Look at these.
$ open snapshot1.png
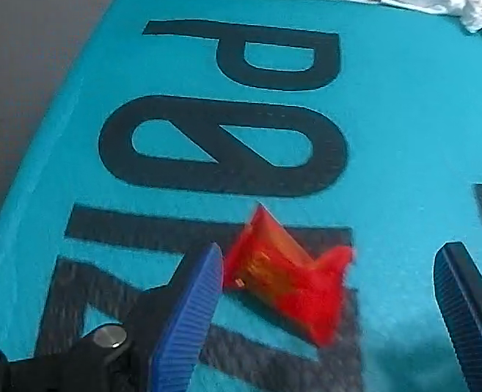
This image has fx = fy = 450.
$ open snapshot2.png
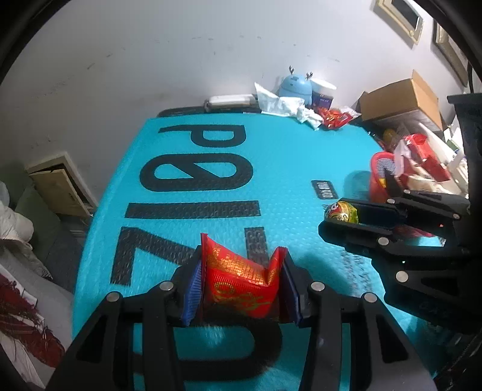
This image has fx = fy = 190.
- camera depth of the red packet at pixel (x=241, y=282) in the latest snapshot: 8.5 centimetres.
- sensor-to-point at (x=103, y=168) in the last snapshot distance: 55.2 centimetres.
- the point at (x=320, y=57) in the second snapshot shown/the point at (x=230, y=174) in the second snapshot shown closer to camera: The point at (x=230, y=174) in the second snapshot shown.
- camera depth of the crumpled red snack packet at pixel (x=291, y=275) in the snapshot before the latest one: 21.7 centimetres.
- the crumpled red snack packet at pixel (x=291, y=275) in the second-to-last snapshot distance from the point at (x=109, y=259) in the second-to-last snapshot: 10.8 centimetres.
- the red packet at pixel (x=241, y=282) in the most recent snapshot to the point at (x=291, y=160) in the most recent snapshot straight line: 25.6 centimetres.
